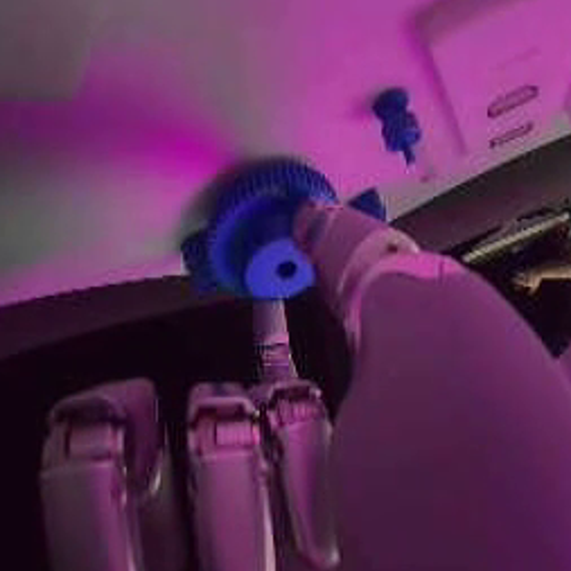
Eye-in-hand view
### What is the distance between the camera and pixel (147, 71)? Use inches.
2.5 inches, roughly.

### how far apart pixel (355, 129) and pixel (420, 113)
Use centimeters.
Approximately 2.9 centimeters.

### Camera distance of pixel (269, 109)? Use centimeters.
It's about 9.5 centimeters away.

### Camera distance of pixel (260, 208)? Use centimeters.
12.5 centimeters, roughly.

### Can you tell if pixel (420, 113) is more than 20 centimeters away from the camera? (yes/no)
no

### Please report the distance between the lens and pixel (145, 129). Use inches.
Estimated at 3.2 inches.

